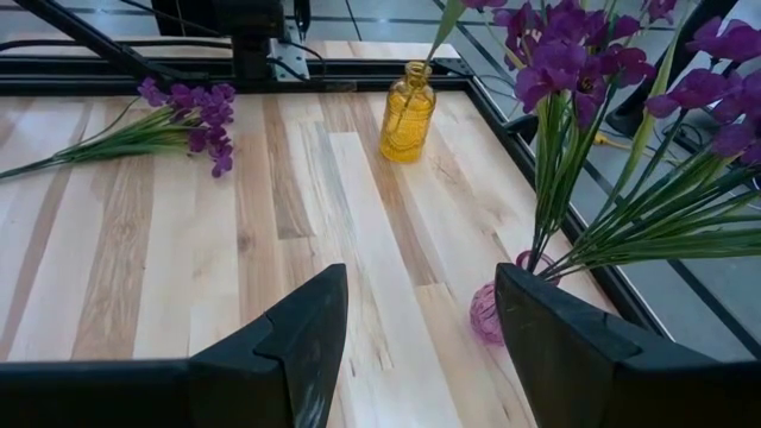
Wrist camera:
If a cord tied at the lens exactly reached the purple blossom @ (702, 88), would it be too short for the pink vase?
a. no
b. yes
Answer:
b
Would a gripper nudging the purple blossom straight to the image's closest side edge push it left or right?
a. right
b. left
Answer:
a
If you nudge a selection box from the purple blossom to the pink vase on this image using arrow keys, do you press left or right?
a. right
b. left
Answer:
b
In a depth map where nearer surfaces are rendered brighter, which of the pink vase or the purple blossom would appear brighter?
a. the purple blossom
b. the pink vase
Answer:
a
